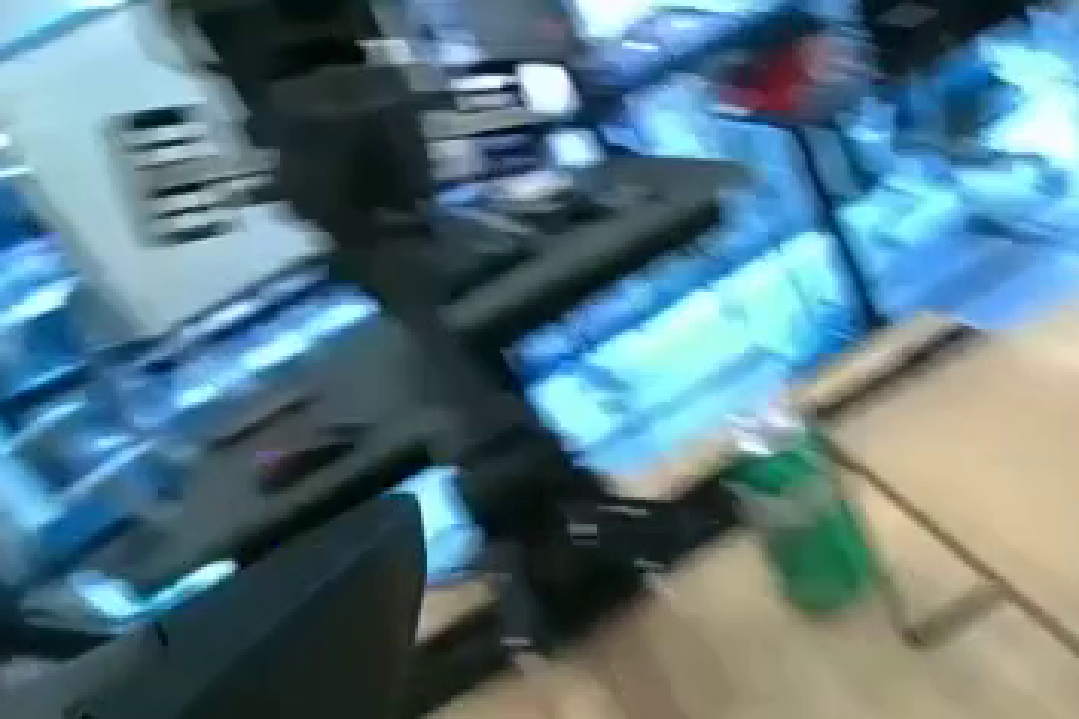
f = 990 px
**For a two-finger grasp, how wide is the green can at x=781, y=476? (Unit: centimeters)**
6.0 cm

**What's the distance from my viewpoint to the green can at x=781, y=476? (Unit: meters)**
0.565 m

